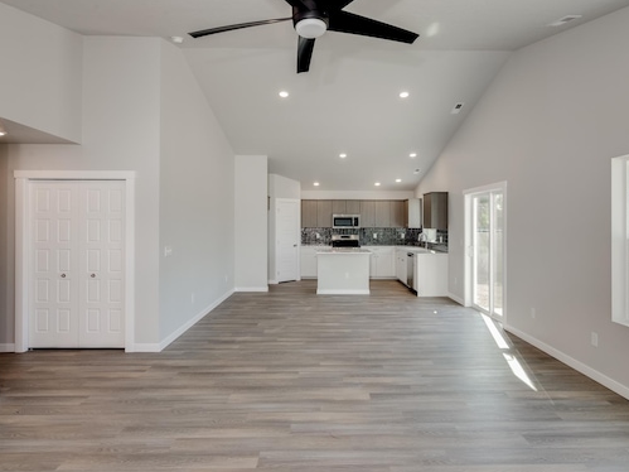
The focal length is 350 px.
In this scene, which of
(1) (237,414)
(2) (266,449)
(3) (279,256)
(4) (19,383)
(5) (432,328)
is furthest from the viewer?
(3) (279,256)

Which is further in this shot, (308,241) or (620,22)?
(308,241)

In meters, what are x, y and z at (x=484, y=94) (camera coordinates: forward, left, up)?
(5.30, -2.65, 2.20)

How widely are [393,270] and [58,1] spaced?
8453 mm

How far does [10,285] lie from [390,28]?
16.2 ft

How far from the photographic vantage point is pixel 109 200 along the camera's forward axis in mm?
4313

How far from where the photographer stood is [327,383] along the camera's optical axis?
3.35 m

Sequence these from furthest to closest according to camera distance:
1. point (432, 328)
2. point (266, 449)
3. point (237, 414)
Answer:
point (432, 328)
point (237, 414)
point (266, 449)

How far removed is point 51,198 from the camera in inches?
172

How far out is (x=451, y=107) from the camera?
225 inches

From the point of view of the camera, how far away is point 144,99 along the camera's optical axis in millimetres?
4197

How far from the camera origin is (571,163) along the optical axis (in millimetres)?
3551

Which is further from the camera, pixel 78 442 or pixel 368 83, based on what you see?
pixel 368 83

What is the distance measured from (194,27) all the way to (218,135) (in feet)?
9.02

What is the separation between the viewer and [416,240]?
378 inches

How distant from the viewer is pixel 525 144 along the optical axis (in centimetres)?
430

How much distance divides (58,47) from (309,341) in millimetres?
4295

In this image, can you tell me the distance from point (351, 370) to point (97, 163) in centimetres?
367

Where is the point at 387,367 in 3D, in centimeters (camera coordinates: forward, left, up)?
(367, -76, -135)

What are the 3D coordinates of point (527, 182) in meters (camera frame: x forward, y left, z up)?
(4.30, -2.69, 0.67)

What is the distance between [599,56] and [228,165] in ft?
19.8

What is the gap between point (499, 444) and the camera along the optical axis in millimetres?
2370

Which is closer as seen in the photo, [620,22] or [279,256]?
[620,22]
